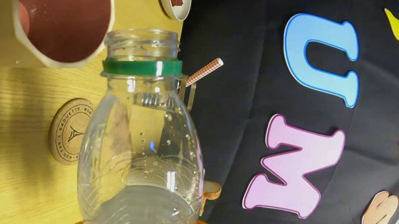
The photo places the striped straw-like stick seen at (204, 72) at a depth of 368 millimeters.
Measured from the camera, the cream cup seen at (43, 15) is 136 millimeters away.
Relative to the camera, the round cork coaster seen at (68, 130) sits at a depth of 229 millimeters.
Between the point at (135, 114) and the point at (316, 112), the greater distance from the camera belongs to the point at (316, 112).
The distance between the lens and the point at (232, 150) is 660 millimeters.
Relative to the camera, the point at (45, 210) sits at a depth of 194 millimeters.
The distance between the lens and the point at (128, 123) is 83 millimeters.
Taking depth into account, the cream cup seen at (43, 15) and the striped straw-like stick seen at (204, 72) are 270 millimeters apart.
